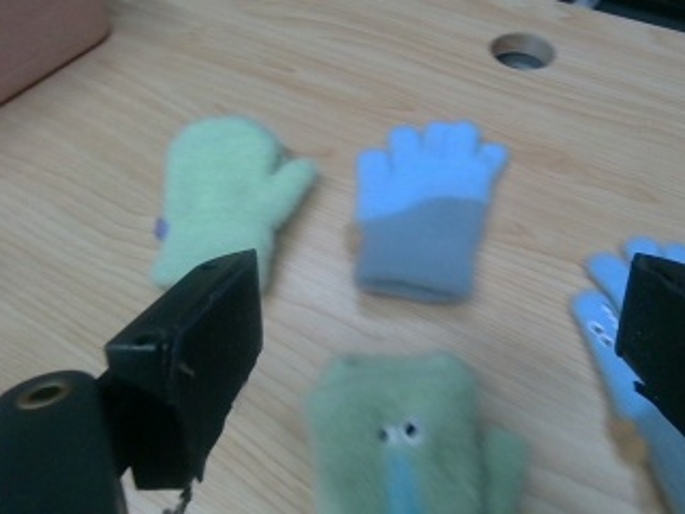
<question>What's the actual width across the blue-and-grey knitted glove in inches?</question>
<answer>I'd say 2.8 inches.</answer>
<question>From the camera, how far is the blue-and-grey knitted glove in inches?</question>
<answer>The depth is 9.8 inches.</answer>
